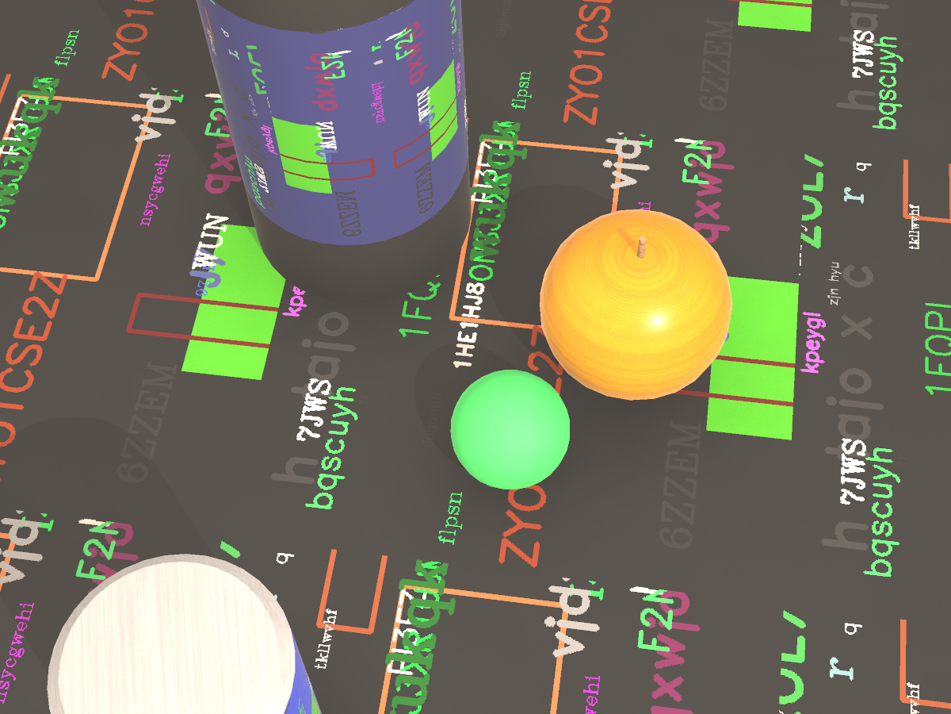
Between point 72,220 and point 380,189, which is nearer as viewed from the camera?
point 380,189

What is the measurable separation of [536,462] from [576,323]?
0.166ft

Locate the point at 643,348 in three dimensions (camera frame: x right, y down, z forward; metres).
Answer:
(0.058, -0.003, 0.538)

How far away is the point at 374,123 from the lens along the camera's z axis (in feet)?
1.704

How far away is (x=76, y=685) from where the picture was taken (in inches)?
16.07

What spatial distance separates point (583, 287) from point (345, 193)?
0.090 m

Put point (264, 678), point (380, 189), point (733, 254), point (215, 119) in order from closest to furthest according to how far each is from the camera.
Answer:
point (264, 678) < point (380, 189) < point (733, 254) < point (215, 119)

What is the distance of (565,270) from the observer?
1.807 ft

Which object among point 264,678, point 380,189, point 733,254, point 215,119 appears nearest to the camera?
point 264,678

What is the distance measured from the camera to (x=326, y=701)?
53.0cm

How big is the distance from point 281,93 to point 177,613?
0.179m

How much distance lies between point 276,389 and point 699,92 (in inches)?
8.73

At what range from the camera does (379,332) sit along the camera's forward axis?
60.4 centimetres

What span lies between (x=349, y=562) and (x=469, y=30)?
0.254 metres

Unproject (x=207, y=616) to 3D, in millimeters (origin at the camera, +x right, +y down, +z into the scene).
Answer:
(-72, 70, 417)

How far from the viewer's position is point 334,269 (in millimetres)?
592

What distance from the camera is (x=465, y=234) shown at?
2.046 feet

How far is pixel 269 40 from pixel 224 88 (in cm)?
5.2

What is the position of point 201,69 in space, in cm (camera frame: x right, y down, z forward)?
(-11.9, -12.5, 67.4)

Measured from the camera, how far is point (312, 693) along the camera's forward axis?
454mm

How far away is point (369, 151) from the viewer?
531mm

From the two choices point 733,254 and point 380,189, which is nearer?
point 380,189
